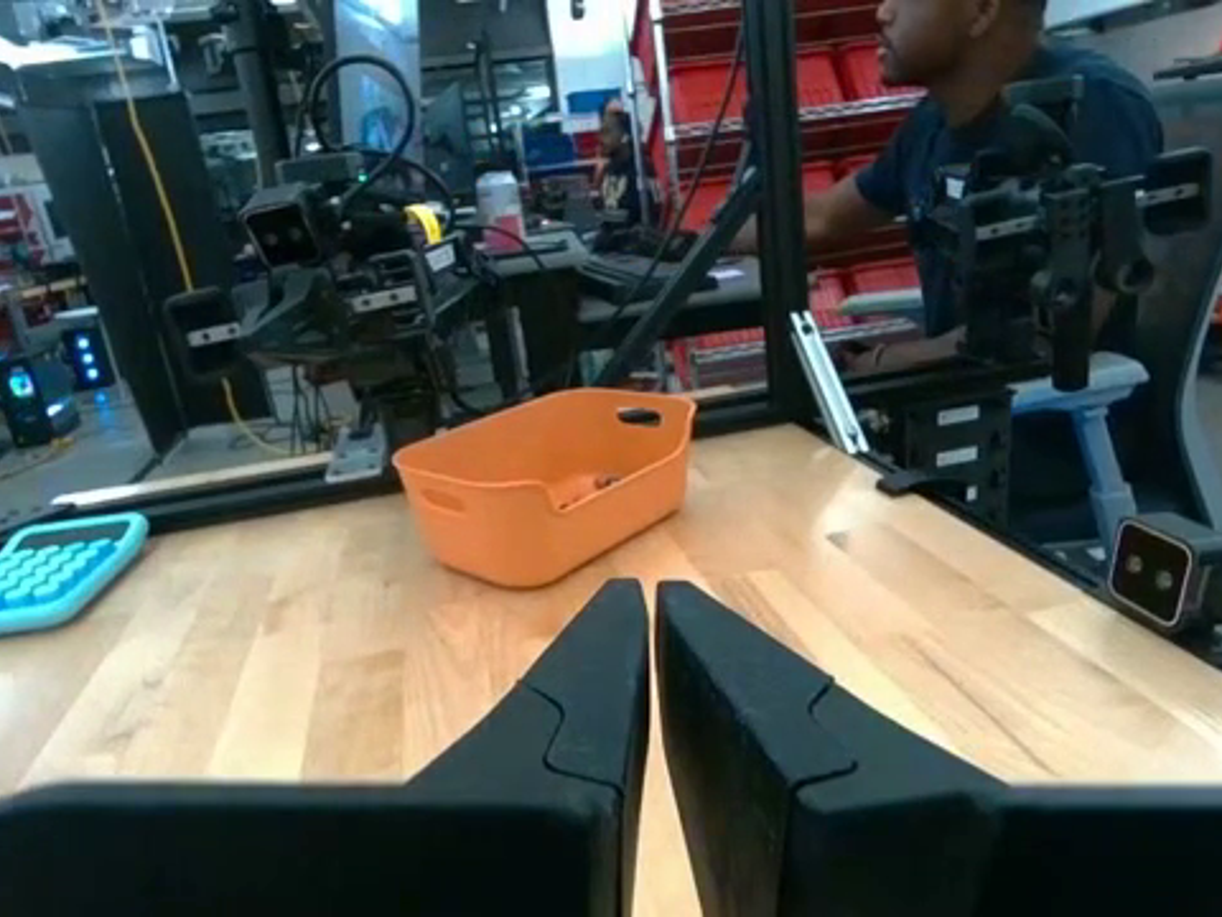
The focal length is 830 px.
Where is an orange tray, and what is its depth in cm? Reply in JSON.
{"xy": [535, 485], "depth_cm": 50.5}
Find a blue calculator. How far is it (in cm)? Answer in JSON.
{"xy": [36, 582], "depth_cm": 57.2}
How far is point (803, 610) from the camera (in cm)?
46.4
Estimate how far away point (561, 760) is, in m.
0.060
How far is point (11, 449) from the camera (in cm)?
464.7
